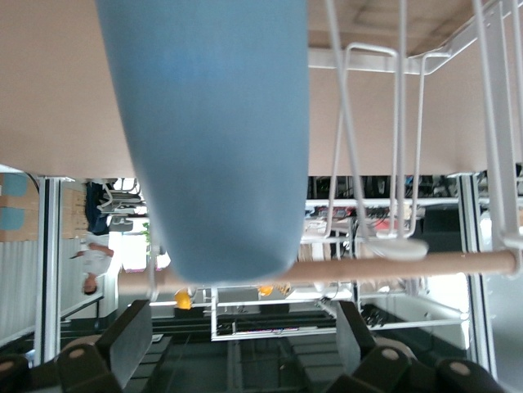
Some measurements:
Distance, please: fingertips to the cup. 9.8 cm
